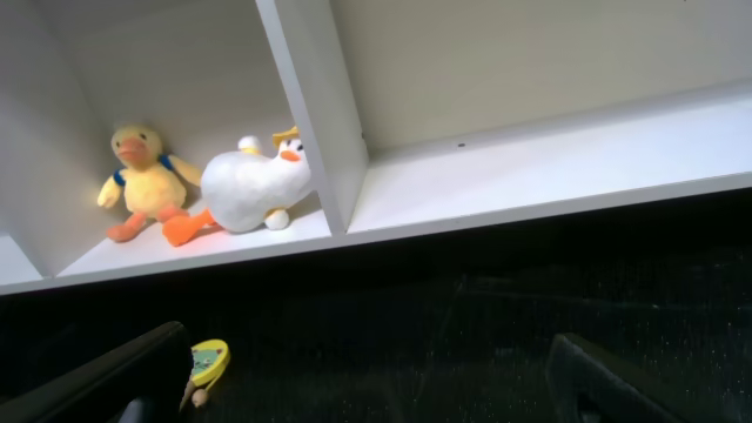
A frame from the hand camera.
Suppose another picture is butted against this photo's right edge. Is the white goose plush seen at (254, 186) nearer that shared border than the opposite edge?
No.
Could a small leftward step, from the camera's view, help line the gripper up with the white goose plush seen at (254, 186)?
Yes.
